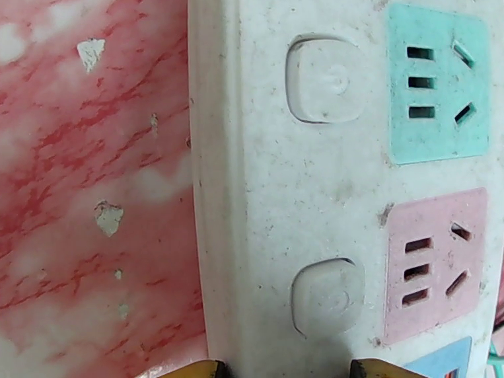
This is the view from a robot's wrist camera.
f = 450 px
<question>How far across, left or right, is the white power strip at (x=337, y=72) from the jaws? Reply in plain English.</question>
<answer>Something like 1.5 centimeters to the right.</answer>
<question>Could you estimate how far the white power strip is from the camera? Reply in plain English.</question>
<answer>It's about 7.8 centimeters away.</answer>
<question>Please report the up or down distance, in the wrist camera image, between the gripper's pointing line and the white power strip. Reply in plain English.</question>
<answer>6.0 centimeters up in the wrist view.</answer>
